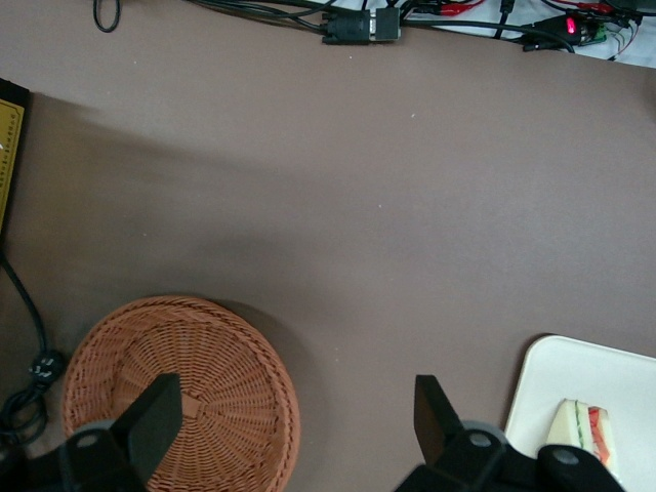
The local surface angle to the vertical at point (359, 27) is 81 deg.
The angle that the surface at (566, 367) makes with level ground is 1 deg.
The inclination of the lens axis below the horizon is 84 deg.
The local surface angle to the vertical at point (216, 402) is 88 deg.
